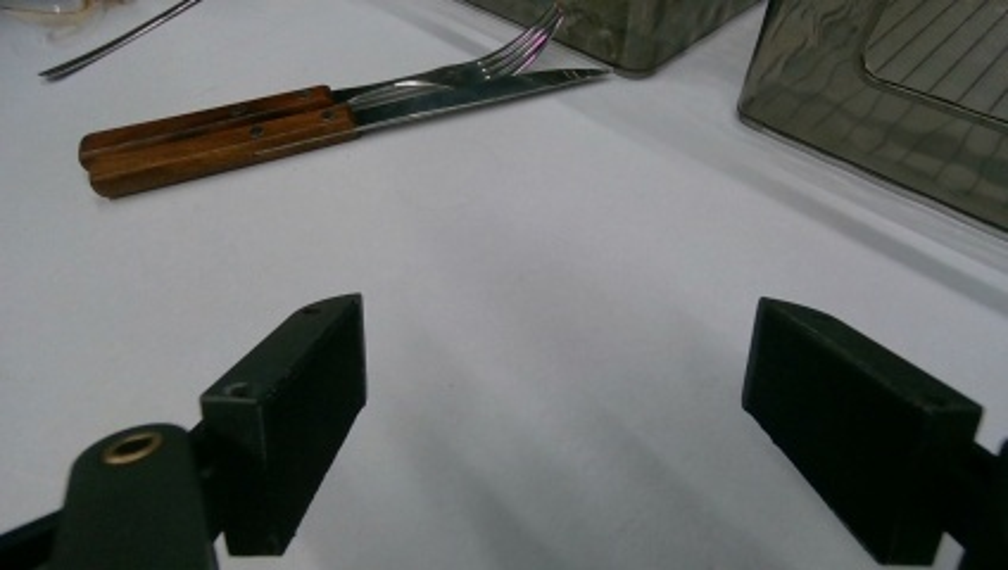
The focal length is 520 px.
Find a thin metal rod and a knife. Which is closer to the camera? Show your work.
Thin metal rod: at (53, 74), depth: about 25.5 cm
Knife: at (141, 157), depth: about 19.1 cm
Comparison: 19.1 < 25.5
Answer: knife
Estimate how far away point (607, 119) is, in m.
0.20
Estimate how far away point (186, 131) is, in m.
0.20
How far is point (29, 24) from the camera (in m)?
0.29
